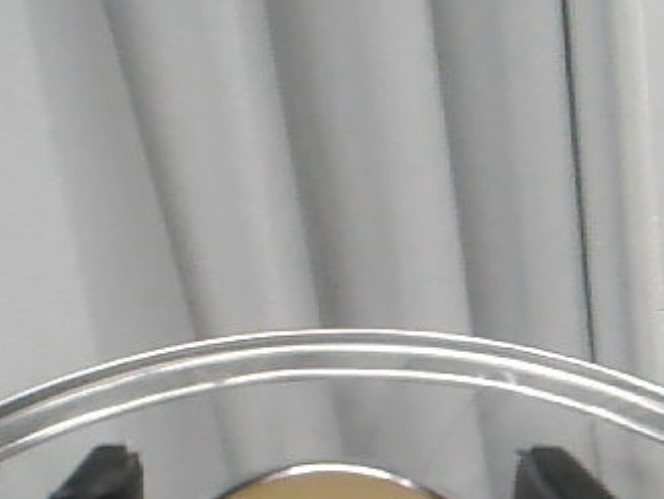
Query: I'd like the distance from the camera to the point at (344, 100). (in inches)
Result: 23.9 in
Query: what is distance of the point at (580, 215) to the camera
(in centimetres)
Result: 72.9 cm
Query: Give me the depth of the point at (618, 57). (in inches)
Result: 27.2 in
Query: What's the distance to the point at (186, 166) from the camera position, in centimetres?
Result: 53.3 cm
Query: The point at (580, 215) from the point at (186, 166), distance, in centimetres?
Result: 32.5 cm
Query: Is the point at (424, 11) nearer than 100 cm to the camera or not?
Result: yes
